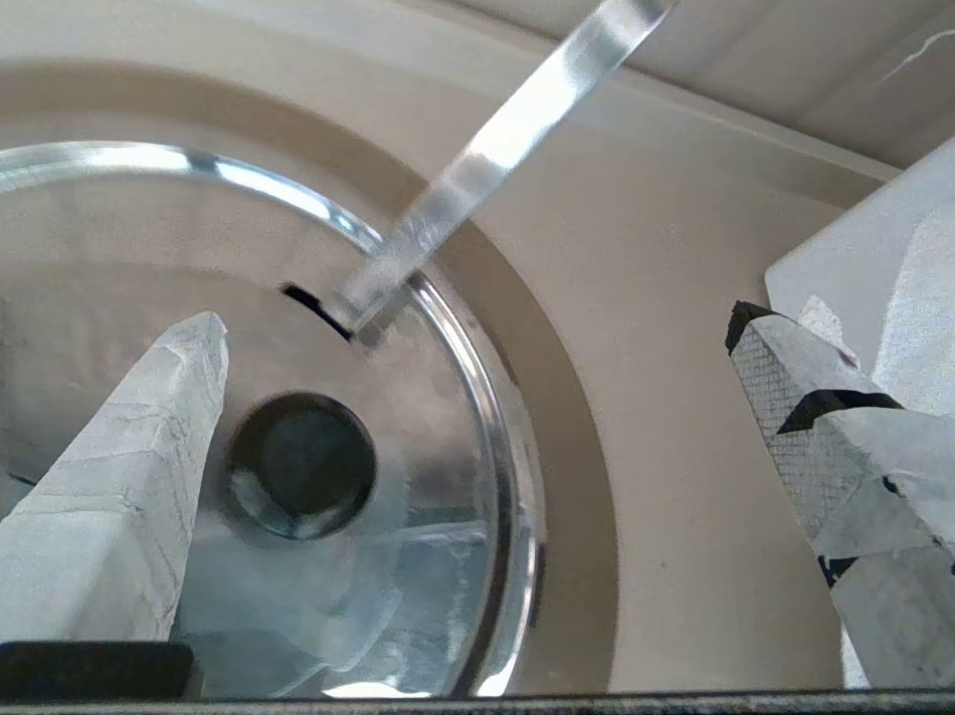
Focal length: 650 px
true width of the black knob (centimeters) = 4.6
viewer distance to the lid (centimeters) = 20.1
the lid to the black knob straight line (centimeters) = 10.6
